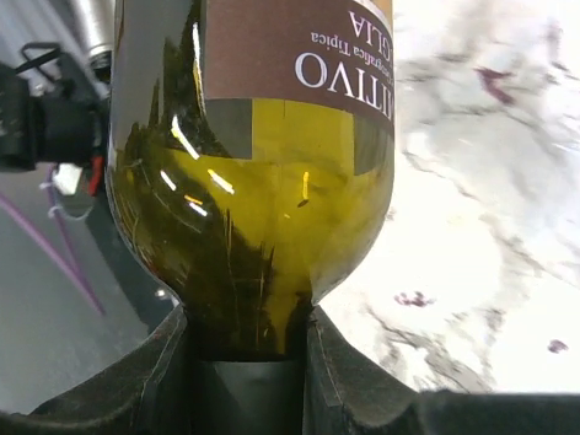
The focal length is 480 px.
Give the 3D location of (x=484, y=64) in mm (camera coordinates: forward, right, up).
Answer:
(277, 109, 85)

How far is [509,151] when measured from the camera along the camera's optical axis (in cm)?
27.0

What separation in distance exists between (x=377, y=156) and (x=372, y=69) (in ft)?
0.07

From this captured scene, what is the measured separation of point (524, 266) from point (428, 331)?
0.07 meters

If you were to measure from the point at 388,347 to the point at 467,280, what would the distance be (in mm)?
69

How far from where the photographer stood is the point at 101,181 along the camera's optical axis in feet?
1.61

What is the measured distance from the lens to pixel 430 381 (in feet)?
0.98

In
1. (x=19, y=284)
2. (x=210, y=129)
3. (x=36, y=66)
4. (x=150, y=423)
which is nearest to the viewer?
(x=150, y=423)

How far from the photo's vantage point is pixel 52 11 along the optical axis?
0.54 metres

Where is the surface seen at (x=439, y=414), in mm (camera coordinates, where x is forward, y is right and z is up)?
(32, 10, -14)

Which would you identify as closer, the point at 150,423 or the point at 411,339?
the point at 150,423

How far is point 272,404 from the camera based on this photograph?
10.6 cm

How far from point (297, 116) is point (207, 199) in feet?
0.08

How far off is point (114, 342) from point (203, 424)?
0.43m

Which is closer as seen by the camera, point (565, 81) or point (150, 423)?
point (150, 423)

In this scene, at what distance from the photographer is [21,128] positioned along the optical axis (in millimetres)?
388

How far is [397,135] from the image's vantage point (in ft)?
1.01

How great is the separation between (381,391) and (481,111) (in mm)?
238

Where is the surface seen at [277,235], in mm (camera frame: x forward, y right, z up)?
(102, -3, -4)

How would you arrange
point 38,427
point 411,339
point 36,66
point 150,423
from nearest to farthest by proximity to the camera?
point 38,427, point 150,423, point 411,339, point 36,66

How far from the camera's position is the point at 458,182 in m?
0.29

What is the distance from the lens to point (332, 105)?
4.10 inches

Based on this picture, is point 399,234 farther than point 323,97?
Yes
